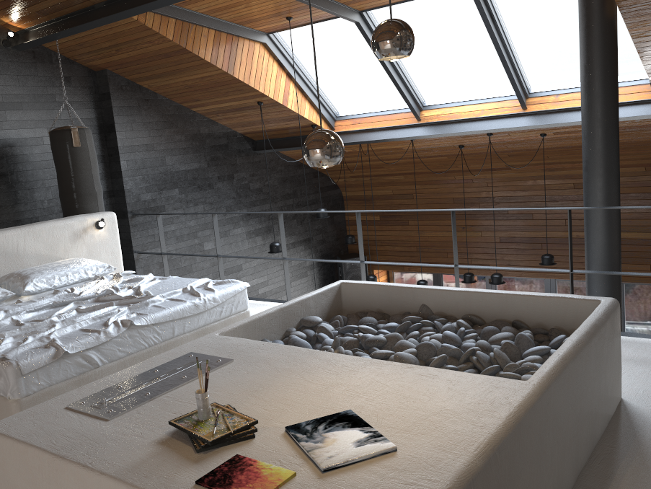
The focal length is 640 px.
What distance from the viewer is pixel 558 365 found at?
267 cm

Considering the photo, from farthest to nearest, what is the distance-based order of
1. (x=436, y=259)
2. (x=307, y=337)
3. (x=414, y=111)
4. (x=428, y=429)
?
1. (x=436, y=259)
2. (x=414, y=111)
3. (x=307, y=337)
4. (x=428, y=429)

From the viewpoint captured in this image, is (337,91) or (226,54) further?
(337,91)

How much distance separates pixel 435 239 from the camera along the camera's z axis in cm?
1054

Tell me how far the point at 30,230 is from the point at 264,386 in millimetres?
3480

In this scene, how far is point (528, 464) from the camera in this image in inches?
90.2

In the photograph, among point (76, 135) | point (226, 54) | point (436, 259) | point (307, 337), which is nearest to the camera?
point (307, 337)

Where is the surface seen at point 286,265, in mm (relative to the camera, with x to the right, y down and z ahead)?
(-397, 217, 6507)

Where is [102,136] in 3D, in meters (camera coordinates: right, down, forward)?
(-2.67, -1.29, 7.61)

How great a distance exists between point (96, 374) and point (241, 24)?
15.8 ft

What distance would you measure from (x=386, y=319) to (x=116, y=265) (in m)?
2.94

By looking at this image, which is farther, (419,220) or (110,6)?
(419,220)

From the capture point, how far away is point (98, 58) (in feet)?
23.3

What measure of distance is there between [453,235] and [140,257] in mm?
4179

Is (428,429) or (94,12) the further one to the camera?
(94,12)

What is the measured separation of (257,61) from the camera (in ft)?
24.5

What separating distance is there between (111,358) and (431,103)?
18.0ft

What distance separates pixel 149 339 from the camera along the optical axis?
12.7 ft

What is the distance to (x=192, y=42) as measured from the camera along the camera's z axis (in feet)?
21.8

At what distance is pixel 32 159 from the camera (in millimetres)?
6861

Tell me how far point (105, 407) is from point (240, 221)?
22.2 ft

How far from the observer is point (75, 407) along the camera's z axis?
104 inches

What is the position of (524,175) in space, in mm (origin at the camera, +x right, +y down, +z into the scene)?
(2878, -996, 9327)
